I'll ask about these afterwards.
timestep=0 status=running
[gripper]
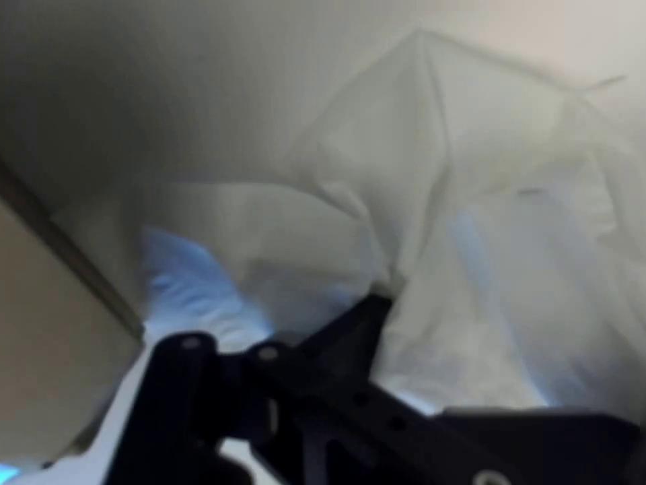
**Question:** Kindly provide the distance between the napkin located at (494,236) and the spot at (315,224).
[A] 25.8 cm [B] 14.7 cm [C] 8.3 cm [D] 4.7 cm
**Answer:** D

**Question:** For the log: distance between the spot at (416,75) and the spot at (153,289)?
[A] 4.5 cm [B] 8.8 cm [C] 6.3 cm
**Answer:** B

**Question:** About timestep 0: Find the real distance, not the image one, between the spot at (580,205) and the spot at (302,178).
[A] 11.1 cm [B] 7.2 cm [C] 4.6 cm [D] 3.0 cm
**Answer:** B

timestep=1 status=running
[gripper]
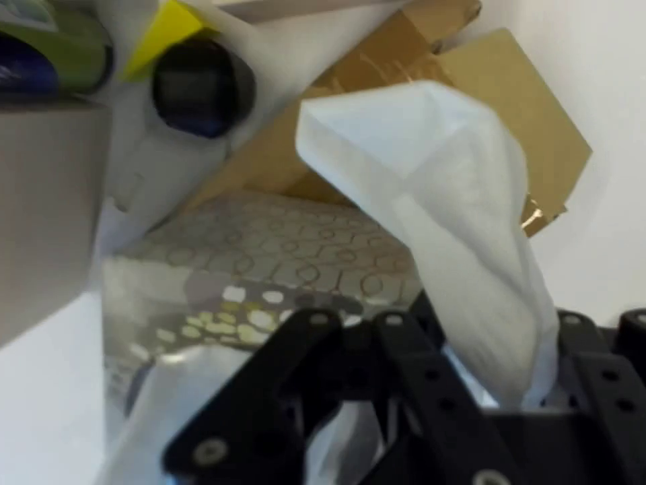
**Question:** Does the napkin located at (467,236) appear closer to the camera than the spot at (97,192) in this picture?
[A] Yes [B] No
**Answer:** A

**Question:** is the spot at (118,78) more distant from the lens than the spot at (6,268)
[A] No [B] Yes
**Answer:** B

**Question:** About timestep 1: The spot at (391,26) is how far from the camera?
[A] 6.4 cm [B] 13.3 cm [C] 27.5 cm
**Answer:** C

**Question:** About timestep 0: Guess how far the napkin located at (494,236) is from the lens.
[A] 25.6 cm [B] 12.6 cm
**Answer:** B

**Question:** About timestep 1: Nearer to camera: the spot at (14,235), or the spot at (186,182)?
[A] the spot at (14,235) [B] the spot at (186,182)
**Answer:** A

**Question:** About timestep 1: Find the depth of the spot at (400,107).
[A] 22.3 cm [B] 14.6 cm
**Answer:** B

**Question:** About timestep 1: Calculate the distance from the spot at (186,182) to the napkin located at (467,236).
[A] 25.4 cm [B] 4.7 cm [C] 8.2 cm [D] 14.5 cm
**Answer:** A

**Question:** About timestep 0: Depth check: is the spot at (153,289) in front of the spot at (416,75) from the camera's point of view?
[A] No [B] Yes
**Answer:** A

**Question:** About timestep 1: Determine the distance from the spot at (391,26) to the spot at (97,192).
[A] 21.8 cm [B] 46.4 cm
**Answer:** A

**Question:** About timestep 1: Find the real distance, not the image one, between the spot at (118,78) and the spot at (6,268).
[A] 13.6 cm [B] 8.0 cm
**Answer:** A

